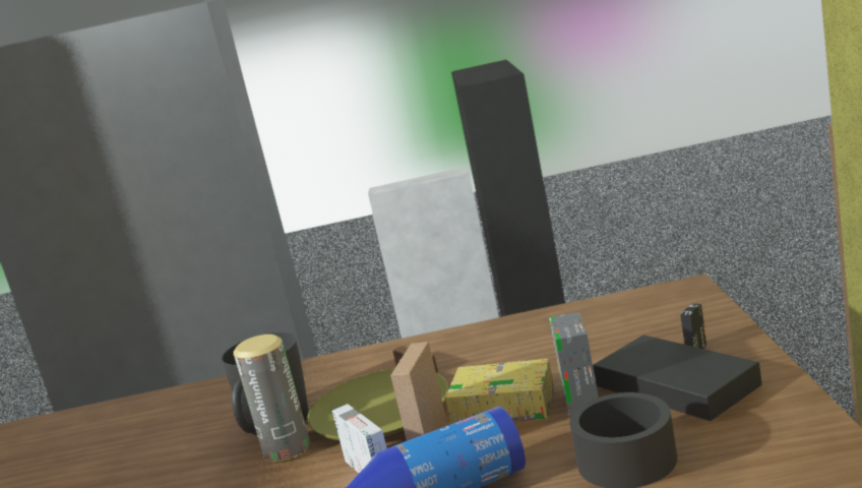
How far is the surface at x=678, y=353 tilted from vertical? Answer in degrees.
90
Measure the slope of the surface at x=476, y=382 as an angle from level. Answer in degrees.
0
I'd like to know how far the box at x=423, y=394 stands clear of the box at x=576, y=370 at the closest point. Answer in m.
0.13
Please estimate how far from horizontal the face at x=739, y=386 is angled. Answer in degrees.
90
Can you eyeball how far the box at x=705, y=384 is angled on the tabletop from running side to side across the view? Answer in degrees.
52
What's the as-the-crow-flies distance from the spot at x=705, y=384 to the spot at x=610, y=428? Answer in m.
0.11
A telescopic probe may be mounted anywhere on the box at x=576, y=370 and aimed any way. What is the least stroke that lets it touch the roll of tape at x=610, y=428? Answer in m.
0.05
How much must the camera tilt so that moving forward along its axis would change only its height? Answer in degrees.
73
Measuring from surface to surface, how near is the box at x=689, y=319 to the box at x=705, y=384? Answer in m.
0.02
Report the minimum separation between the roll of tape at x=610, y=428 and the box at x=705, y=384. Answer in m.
0.05
